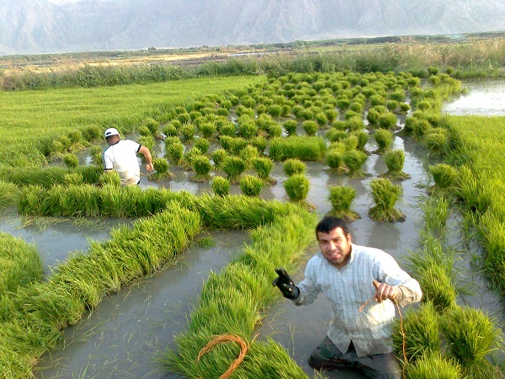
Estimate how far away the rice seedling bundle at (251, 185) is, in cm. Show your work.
Edges: (239, 185), (263, 185)
Real size ~ 30.7 cm
Apparent size = 263 - 239 = 24 px
Focal length ~ 390 px
Distance = focal length * real size / apparent size = 390 * 30.7 / 24 = 498.9 cm
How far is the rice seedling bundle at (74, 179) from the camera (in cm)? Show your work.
Edges: (63, 179), (83, 179)
Real size ~ 29.0 cm
Apparent size = 83 - 63 = 20 px
Distance = focal length * real size / apparent size = 390 * 29.0 / 20 = 565.5 cm
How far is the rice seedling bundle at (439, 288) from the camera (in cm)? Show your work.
Edges: (427, 267), (448, 307)
Real size ~ 33.1 cm
Apparent size = sqrt((448 - 427)**2 + (307 - 267)**2) = 45 px
Distance = focal length * real size / apparent size = 390 * 33.1 / 45 = 286.9 cm
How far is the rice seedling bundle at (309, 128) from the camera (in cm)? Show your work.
Edges: (302, 127), (318, 127)
Real size ~ 31.2 cm
Apparent size = 318 - 302 = 16 px
Distance = focal length * real size / apparent size = 390 * 31.2 / 16 = 760.5 cm
